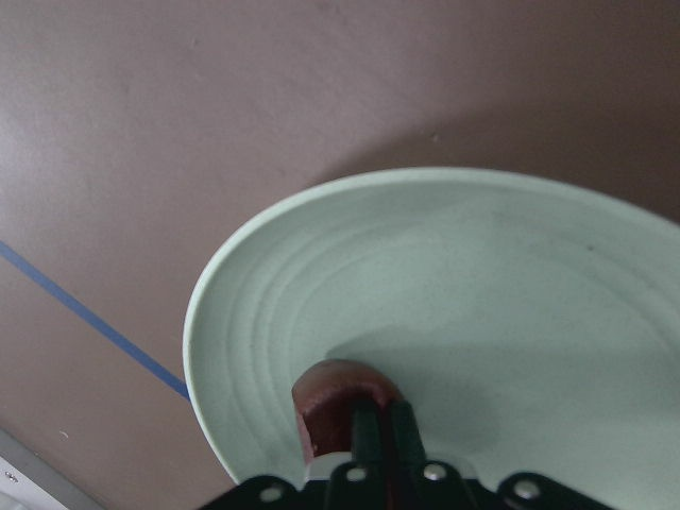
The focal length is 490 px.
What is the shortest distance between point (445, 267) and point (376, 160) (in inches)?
1.46

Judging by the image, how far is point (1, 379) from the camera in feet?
1.000

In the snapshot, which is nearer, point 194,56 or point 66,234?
point 194,56

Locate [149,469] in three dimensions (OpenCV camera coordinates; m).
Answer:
(-0.115, 0.127, 0.289)

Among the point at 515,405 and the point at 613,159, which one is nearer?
the point at 613,159

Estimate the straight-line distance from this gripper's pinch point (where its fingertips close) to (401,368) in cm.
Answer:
2.3

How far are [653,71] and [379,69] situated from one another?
0.205ft

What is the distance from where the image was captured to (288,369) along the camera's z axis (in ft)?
0.628

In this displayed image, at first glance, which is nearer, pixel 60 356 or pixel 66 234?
pixel 66 234

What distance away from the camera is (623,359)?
0.454 ft

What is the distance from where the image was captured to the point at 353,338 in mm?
173

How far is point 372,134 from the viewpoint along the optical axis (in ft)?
0.449

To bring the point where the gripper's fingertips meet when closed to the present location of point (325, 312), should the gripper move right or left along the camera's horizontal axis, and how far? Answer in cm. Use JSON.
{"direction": "left", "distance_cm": 1.8}

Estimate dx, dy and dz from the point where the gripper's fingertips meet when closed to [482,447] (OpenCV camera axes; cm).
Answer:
(3.8, 1.1, 1.6)

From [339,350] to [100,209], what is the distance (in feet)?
0.361

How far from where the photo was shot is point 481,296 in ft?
0.477

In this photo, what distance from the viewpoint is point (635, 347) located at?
0.444 ft

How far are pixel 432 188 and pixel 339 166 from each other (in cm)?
3.8

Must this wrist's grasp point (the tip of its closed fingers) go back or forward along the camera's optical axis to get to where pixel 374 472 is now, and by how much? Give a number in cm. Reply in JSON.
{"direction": "back", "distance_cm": 4.6}

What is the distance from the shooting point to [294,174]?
0.502ft

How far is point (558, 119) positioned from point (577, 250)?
0.110 feet

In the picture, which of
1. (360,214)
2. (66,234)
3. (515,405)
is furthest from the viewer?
(66,234)

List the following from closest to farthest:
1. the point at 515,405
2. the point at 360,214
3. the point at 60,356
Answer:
the point at 360,214 → the point at 515,405 → the point at 60,356

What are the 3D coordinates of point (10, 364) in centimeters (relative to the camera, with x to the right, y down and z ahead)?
(-19.9, 6.6, 29.1)

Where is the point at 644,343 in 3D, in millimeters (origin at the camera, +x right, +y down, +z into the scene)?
(82, 24, 134)

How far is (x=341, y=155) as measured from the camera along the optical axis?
144mm
